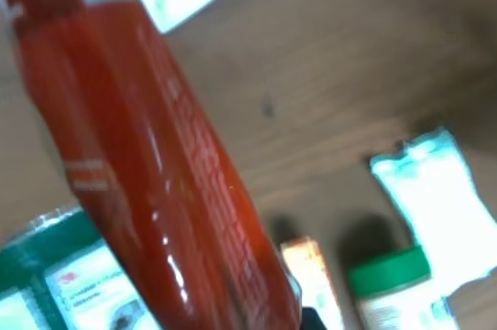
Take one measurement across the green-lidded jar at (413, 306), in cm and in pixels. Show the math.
Physical size ≈ 6.2 cm
Endpoints: (368, 328), (441, 294)
Size in the image = √((441 - 368)² + (328 - 294)²) = 81 px
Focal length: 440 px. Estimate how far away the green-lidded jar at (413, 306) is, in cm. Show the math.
Distance = focal length · physical size / size in the image = 440 · 6.2 / 81 = 33.7 cm
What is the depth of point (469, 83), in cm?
45.1
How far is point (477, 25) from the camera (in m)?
0.469
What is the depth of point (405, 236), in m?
0.408
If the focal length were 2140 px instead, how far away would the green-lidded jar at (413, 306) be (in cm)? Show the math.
Distance = focal length · physical size / size in the image = 2140 · 6.2 / 81 = 163.8 cm
